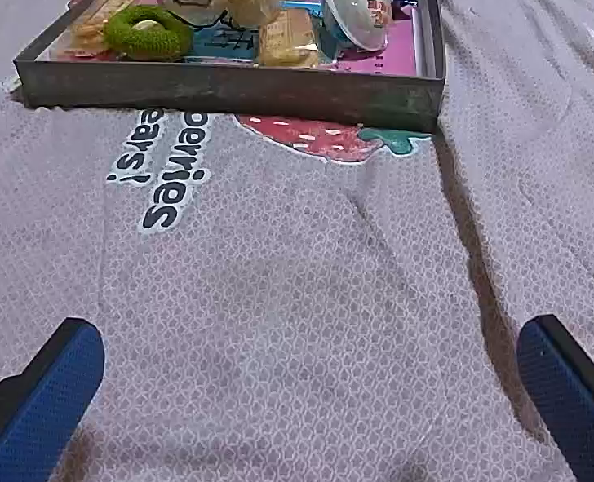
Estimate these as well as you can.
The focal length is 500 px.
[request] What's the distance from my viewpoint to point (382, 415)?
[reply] ~16.3 cm.
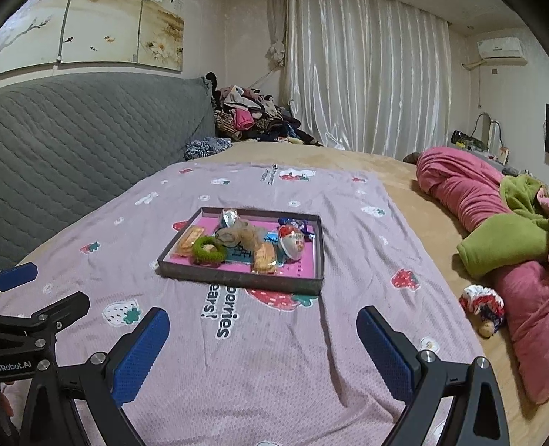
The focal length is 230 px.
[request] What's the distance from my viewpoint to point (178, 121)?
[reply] ~122.7 cm.
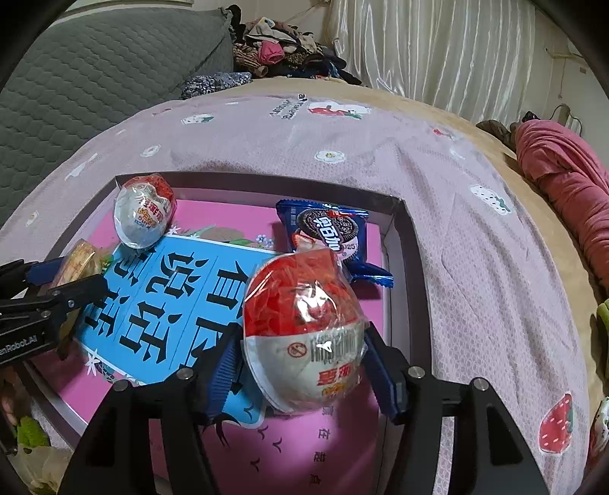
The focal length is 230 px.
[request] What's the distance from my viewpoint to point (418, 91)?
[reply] ~153.1 cm.
